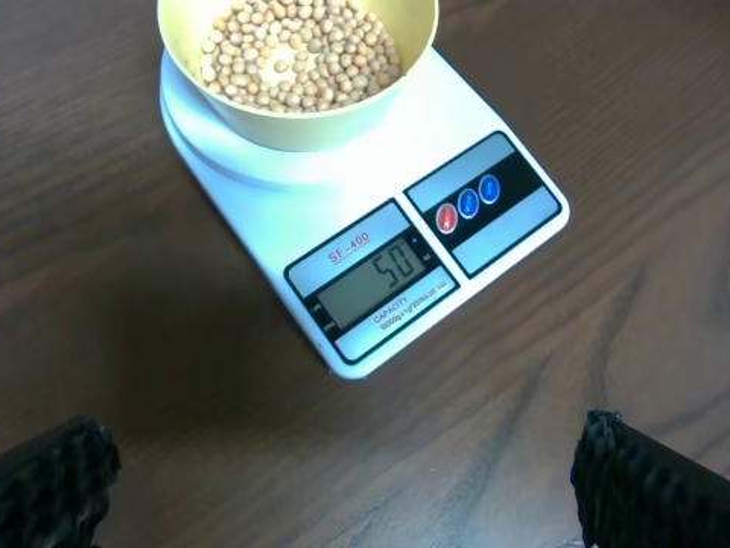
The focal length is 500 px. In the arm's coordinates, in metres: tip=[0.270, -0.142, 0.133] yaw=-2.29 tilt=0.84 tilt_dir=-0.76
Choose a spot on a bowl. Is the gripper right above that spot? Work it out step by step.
Bowl: at (282, 130)
Spot straight below the gripper: (333, 463)
Error right in the picture ≈ -0.026 m
Error up in the picture ≈ 0.133 m
Picture right, in the arm's axes = (cos(yaw), sin(yaw)) = (cos(-2.29), sin(-2.29)) = (-0.659, -0.752)
Picture up, in the arm's axes = (-sin(yaw), cos(yaw)) = (0.752, -0.659)
Move = error right · picture right + error up · picture up = -0.026 · (-0.659, -0.752) + 0.133 · (0.752, -0.659) = (0.117, -0.068) m
New position = tip + move = (0.270, -0.142) + (0.117, -0.068) = (0.387, -0.210) m
Distance to move = √(0.117² + (-0.068)²) = 0.135 m
Lined up (within 0.02 m)? 0.135 ≥ 0.02, so no
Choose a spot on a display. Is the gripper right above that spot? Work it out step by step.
Display: at (391, 268)
Spot straight below the gripper: (333, 463)
Error right in the picture ≈ 0.026 m
Error up in the picture ≈ 0.088 m
Picture right, in the arm's axes = (cos(yaw), sin(yaw)) = (cos(-2.29), sin(-2.29)) = (-0.659, -0.752)
Picture up, in the arm's axes = (-sin(yaw), cos(yaw)) = (0.752, -0.659)
Move = error right · picture right + error up · picture up = 0.026 · (-0.659, -0.752) + 0.088 · (0.752, -0.659) = (0.049, -0.078) m
New position = tip + move = (0.270, -0.142) + (0.049, -0.078) = (0.319, -0.220) m
Distance to move = √(0.049² + (-0.078)²) = 0.092 m
Lined up (within 0.02 m)? 0.092 ≥ 0.02, so no
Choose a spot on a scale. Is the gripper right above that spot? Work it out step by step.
Scale: at (384, 223)
Spot straight below the gripper: (333, 463)
Error right in the picture ≈ 0.022 m
Error up in the picture ≈ 0.111 m
Picture right, in the arm's axes = (cos(yaw), sin(yaw)) = (cos(-2.29), sin(-2.29)) = (-0.659, -0.752)
Picture up, in the arm's axes = (-sin(yaw), cos(yaw)) = (0.752, -0.659)
Move = error right · picture right + error up · picture up = 0.022 · (-0.659, -0.752) + 0.111 · (0.752, -0.659) = (0.069, -0.090) m
New position = tip + move = (0.270, -0.142) + (0.069, -0.090) = (0.339, -0.232) m
Distance to move = √(0.069² + (-0.090)²) = 0.113 m
Lined up (within 0.02 m)? 0.113 ≥ 0.02, so no
